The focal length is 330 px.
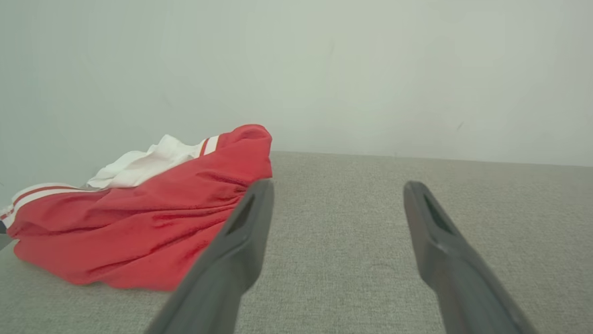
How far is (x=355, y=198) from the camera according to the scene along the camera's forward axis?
359mm

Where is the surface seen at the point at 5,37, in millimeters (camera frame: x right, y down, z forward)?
(-565, -251, 664)

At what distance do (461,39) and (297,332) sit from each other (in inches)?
22.85

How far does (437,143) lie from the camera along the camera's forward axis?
653mm

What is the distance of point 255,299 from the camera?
0.244 m

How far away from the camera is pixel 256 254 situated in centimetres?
8.7

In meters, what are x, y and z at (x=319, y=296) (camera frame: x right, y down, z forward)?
(0.018, 0.099, 0.243)

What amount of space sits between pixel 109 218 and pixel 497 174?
0.458 m

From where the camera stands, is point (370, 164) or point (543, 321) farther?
point (370, 164)

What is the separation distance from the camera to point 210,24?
613 millimetres

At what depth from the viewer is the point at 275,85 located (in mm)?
643

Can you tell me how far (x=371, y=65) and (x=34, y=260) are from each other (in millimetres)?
558

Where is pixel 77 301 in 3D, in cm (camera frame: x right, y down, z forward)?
(-16.8, 10.4, 25.5)

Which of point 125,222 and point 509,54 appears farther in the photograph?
point 509,54

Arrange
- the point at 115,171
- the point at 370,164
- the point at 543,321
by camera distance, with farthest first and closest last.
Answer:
the point at 370,164 → the point at 115,171 → the point at 543,321

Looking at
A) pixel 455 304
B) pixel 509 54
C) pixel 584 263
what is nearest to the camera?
pixel 455 304

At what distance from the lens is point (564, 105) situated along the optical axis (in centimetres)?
59.2

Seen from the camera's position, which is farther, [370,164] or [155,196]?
[370,164]

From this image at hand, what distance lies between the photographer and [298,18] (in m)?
0.592

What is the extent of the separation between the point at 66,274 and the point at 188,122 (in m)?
0.462

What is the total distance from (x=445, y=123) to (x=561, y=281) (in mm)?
441

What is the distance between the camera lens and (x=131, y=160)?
349mm

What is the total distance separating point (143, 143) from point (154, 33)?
225 mm
